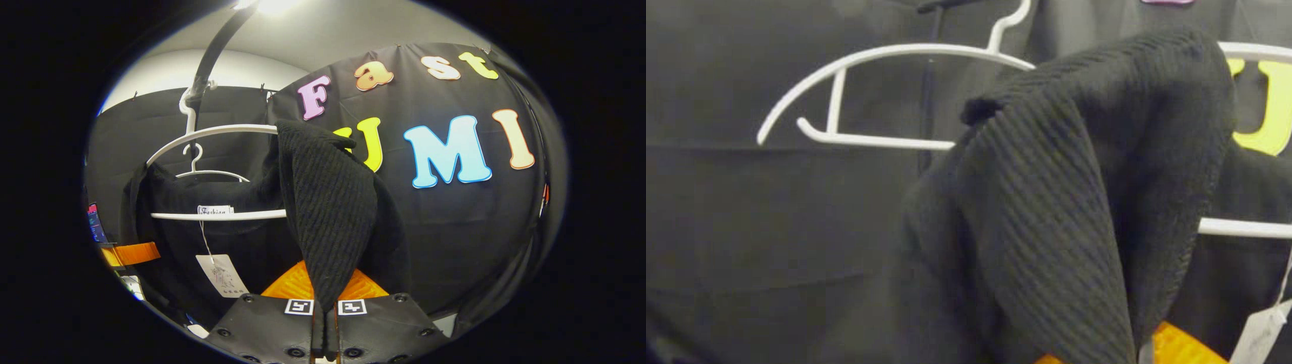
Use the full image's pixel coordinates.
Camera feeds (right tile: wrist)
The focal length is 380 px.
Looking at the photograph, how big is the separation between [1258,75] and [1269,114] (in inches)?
5.08

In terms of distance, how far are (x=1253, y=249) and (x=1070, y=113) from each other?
0.152m

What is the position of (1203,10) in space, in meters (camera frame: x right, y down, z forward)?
(0.633, -0.565, 0.806)

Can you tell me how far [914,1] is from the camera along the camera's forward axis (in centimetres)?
93.0

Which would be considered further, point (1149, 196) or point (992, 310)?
point (992, 310)

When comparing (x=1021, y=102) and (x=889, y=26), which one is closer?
(x=1021, y=102)

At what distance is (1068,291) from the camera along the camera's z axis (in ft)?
0.314

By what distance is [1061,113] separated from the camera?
10.1 centimetres

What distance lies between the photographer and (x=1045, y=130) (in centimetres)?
10.2

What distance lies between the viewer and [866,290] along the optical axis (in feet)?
3.361

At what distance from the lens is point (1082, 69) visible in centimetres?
10.6

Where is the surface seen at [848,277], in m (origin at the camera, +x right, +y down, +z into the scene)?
(-0.356, 0.297, 0.985)

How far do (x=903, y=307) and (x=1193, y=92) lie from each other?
16.2 cm

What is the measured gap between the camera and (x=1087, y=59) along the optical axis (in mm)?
110

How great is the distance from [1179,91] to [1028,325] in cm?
9.5

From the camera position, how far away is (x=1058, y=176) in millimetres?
101

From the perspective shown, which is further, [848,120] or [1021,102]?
[848,120]
